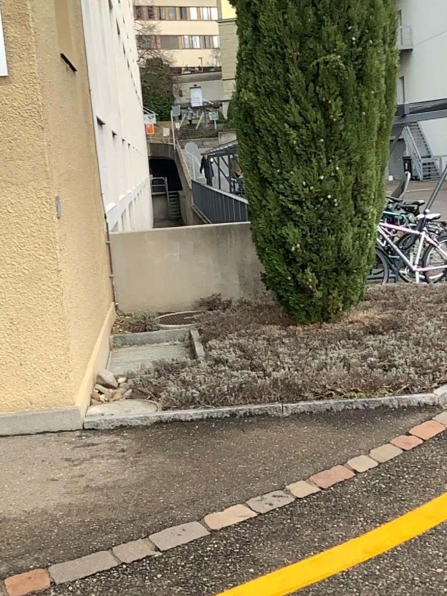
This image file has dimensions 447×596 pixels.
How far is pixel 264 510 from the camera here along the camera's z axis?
3778mm

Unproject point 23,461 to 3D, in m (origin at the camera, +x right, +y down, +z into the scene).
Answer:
(-1.00, 0.82, 4.44)

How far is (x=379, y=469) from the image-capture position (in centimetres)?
415

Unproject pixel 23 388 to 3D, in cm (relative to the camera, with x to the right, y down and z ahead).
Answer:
(-111, 50, 490)

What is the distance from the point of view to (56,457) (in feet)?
14.7

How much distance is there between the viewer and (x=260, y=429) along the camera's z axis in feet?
15.7

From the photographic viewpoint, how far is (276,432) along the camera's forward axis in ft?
15.5

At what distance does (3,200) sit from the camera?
15.5 ft

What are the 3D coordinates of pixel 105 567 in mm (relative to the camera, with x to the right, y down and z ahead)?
(-446, 1023, 3325)

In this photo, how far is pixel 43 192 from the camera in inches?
188

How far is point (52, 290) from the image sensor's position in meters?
4.86

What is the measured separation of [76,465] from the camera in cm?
436
